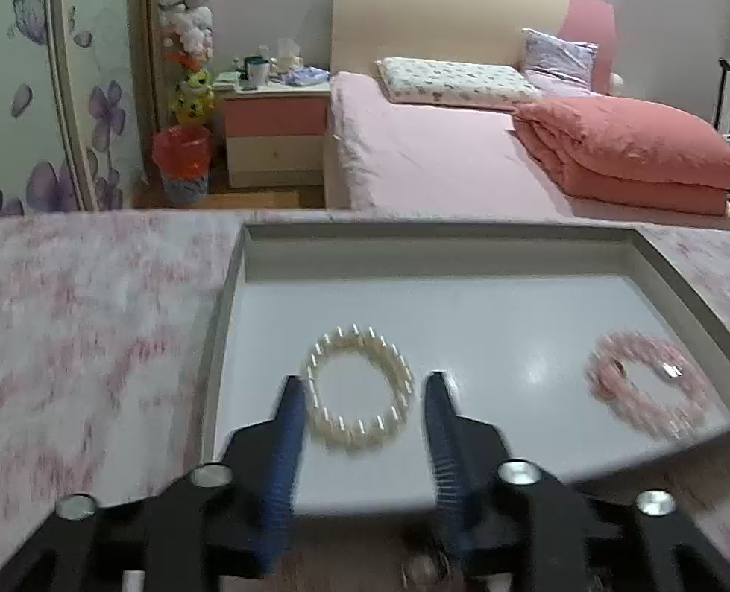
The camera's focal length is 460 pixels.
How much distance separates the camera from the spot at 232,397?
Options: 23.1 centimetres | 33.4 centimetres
23.1 centimetres
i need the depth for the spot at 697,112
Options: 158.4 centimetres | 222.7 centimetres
222.7 centimetres
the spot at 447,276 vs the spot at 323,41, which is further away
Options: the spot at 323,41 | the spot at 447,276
the spot at 323,41
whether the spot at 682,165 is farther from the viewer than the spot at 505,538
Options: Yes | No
Yes
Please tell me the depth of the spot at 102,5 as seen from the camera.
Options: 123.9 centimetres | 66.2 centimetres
123.9 centimetres
